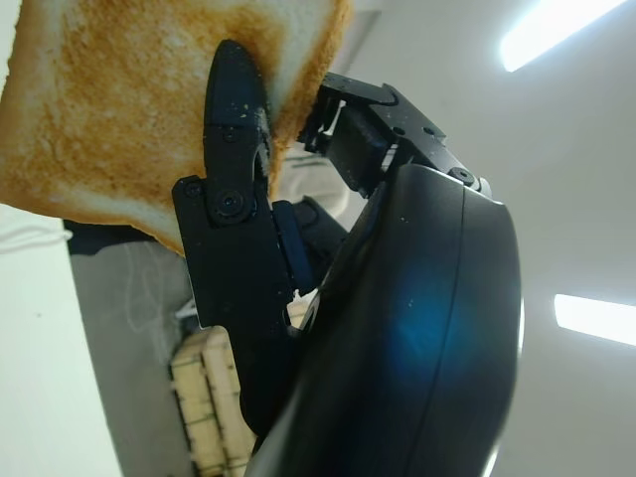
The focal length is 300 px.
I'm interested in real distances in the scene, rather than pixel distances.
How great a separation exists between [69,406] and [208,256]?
45.9 centimetres

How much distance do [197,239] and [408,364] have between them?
2.17 inches

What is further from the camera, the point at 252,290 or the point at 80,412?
the point at 80,412

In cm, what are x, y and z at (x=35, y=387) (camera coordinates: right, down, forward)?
(-29.9, 16.9, 31.9)

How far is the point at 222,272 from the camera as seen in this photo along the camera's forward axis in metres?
0.073

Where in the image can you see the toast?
(119, 88)

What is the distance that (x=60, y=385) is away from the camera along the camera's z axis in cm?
36.2

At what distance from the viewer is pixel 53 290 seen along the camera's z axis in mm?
378

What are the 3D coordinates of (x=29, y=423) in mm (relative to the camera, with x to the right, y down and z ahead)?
(-288, 198, 297)

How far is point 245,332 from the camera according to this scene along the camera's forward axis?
0.071m

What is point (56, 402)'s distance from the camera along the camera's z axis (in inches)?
13.65

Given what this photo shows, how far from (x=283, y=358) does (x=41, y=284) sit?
42.7 cm

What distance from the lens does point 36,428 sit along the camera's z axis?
0.996 ft

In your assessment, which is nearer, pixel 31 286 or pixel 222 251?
pixel 222 251

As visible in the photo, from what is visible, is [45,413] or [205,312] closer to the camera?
[205,312]

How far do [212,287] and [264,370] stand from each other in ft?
0.076

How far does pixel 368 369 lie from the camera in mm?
53

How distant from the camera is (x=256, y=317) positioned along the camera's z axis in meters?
0.071
